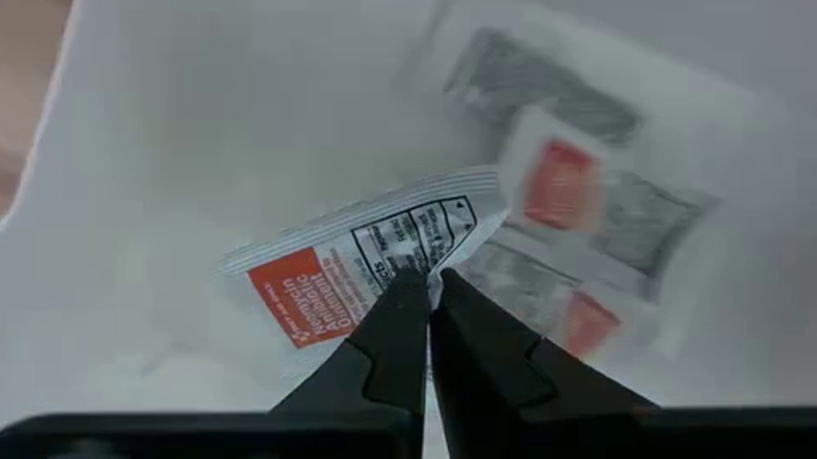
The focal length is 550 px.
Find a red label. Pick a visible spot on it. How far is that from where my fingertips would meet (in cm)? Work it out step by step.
Where the fingertips would meet: at (438, 302), depth ~ 10.9 cm
Red label: at (560, 187), depth ~ 15.4 cm
Forward = object depth - fingertip depth = 15.4 - 10.9 = 4.5 cm
Right of the fingertips ~ 3.8 cm
Down from the fingertips ~ -2.4 cm
Distance = sqrt(forward**2 + right**2 + down**2) = sqrt(4.5**2 + 3.8**2 + (-2.4)**2) = 6.4 cm
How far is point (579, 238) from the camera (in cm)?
15.5
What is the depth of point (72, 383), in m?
0.18
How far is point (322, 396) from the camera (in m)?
0.06
